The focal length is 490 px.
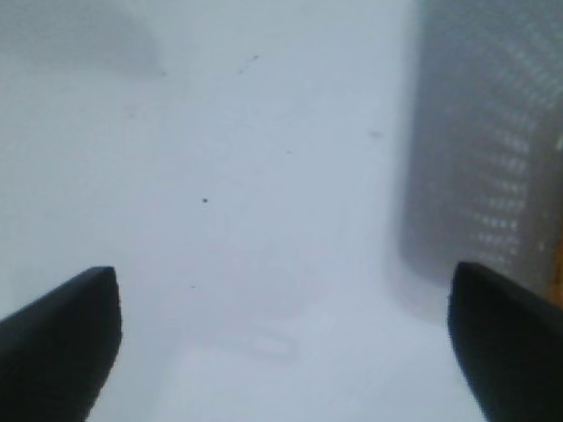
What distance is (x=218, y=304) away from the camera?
0.940ft

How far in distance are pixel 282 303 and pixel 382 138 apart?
0.362 feet

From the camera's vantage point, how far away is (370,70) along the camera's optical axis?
0.24m

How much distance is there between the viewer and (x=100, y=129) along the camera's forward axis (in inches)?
9.70

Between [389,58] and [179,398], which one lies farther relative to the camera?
[179,398]

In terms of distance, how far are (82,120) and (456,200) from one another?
0.20 m

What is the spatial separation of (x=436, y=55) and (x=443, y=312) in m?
0.15

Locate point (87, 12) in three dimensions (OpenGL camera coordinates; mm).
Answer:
(-89, 91, -225)

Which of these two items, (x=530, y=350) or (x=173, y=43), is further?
(x=173, y=43)

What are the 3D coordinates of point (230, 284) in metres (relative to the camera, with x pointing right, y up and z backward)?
(-0.029, -0.042, -0.281)

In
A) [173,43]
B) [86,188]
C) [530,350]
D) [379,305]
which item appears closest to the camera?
[530,350]

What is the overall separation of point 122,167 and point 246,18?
9.7cm

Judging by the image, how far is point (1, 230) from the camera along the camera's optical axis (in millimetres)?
267

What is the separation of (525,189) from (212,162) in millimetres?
166

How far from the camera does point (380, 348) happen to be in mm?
299

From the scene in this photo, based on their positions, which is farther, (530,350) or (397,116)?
(397,116)

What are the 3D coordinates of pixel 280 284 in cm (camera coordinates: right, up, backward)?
(-0.1, -4.2, -28.2)

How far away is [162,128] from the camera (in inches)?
9.71

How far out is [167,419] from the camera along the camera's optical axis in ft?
1.05

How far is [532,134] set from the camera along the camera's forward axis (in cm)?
25.1

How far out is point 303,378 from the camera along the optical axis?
1.010 feet

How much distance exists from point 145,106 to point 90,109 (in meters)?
0.03

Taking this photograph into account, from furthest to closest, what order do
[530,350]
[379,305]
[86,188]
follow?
1. [379,305]
2. [86,188]
3. [530,350]
